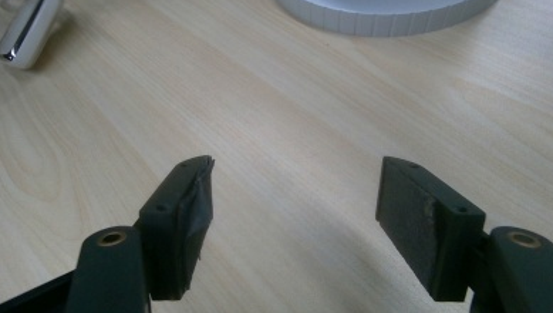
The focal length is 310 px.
### In this picture, how far from the camera is pixel x=16, y=275? Measure in m. Leave out the unit.
0.142

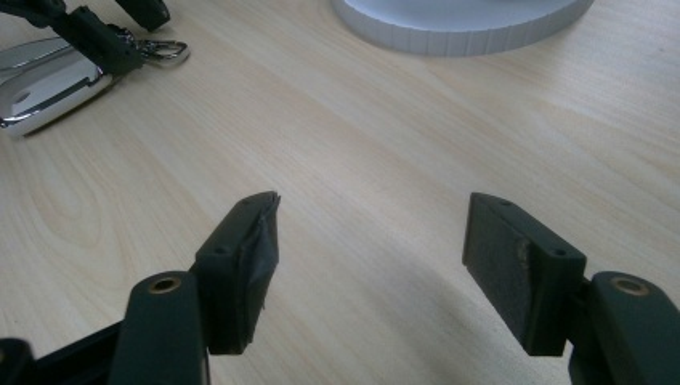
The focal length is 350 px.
### In this picture, how far from the camera is pixel x=79, y=132? Measure in m. Leave out the unit.
0.206

